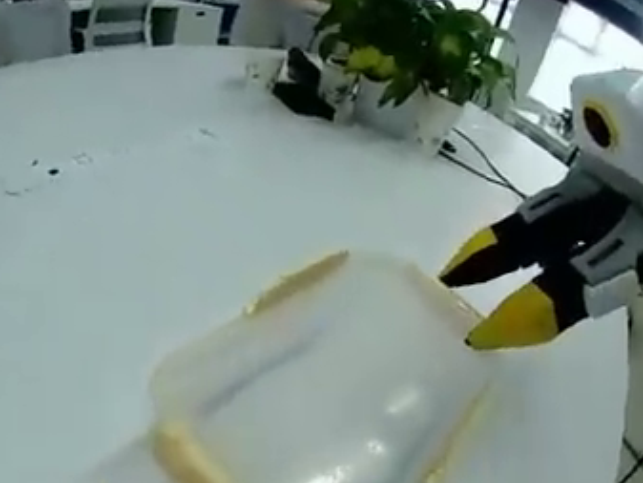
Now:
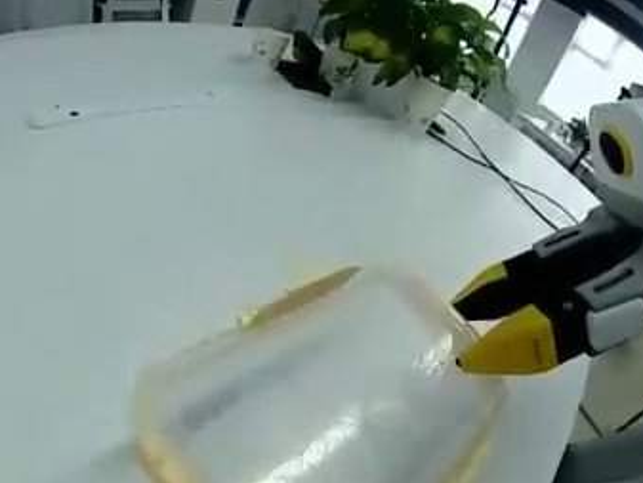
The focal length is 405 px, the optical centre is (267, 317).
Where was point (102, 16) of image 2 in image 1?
[83, 42]
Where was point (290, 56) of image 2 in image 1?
[286, 77]
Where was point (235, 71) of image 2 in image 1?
[230, 98]
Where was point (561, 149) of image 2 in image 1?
[555, 142]
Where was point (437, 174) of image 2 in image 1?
[457, 201]
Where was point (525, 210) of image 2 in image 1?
hidden
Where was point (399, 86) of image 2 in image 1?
[407, 105]
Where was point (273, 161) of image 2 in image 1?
[289, 210]
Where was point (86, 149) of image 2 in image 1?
[76, 216]
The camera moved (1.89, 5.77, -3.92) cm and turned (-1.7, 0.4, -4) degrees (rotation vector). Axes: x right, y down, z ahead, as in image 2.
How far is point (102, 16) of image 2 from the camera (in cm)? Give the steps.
Same point in image 1: (83, 42)
Lens distortion: too large to triangulate
Depth by eye: about 219.4 cm
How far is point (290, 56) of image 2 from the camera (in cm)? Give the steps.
Same point in image 1: (286, 77)
Lens distortion: too large to triangulate
Depth by eye: about 78.9 cm
